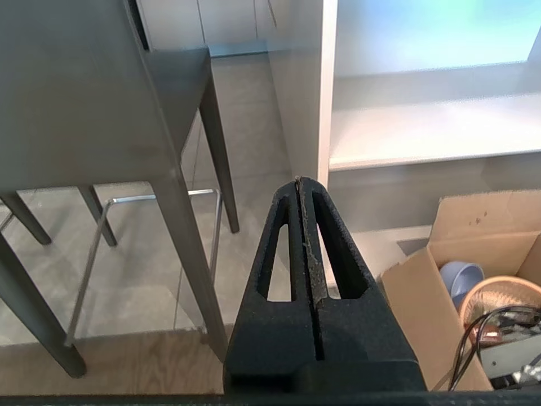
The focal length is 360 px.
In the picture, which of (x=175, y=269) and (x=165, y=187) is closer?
(x=165, y=187)

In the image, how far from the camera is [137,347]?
0.854 m

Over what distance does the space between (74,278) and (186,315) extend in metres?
0.366

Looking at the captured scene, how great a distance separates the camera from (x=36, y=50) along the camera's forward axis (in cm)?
36.2

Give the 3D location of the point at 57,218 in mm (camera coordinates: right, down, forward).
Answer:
(-719, 52, 1206)

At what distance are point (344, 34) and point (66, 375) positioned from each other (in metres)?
0.986

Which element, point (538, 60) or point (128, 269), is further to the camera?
point (128, 269)

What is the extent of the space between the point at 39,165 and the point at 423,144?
1.901 ft

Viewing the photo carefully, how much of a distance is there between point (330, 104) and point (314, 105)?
5.5 centimetres

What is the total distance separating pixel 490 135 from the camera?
0.627 metres

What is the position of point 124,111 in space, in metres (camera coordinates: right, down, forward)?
(-0.166, -0.104, 0.410)

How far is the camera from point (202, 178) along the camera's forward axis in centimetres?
132.2

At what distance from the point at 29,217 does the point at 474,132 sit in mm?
1148

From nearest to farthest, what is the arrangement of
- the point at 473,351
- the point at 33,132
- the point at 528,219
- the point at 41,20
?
the point at 41,20
the point at 33,132
the point at 473,351
the point at 528,219

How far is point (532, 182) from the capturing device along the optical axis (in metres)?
0.857

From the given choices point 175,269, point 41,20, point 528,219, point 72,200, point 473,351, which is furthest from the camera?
point 72,200

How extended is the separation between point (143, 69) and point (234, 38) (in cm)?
189.1

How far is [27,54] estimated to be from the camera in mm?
365

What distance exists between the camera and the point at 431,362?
614 millimetres

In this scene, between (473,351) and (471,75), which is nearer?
(473,351)

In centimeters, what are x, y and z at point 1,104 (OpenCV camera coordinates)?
(-30.0, -11.0, 39.8)

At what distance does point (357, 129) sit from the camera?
0.661 meters

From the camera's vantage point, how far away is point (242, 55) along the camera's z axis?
212.7 centimetres
